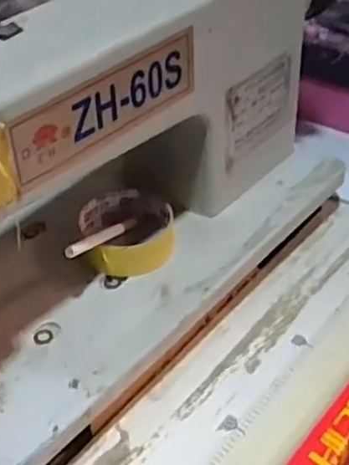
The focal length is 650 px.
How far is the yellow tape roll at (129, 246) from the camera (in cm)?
55.2
